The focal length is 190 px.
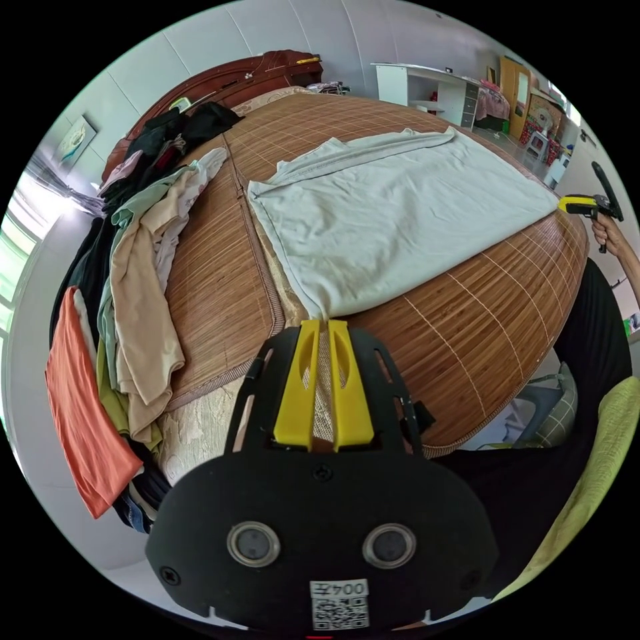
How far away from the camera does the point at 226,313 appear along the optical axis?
0.229 meters

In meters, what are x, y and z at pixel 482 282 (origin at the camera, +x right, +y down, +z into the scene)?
(0.172, -0.047, 0.154)

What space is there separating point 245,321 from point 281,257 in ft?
0.294

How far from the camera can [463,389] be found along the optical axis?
5.01 inches

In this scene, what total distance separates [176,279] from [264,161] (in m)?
0.350

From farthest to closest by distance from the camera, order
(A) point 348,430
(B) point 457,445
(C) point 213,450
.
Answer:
1. (C) point 213,450
2. (B) point 457,445
3. (A) point 348,430

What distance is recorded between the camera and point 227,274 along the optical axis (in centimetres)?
25.2

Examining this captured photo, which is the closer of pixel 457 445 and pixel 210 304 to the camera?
pixel 457 445

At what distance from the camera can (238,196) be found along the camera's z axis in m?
0.315

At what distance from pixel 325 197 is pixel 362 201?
0.183 feet

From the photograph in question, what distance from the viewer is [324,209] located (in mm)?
236

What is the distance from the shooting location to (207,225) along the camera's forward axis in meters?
0.315

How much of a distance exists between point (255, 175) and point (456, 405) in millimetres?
525

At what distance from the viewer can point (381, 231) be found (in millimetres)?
207

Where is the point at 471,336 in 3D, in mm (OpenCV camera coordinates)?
(136, 9, 138)

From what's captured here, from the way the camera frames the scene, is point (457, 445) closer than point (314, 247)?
Yes

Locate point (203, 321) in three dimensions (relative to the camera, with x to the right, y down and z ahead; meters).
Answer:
(-0.167, -0.008, 0.237)

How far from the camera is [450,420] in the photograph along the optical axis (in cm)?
12.3

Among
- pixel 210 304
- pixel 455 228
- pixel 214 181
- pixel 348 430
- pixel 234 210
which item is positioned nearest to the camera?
pixel 348 430

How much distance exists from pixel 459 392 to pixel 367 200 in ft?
0.862

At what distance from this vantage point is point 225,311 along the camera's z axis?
0.230 meters

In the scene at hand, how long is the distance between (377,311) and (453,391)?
10.1 centimetres

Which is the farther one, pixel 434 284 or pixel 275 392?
pixel 434 284
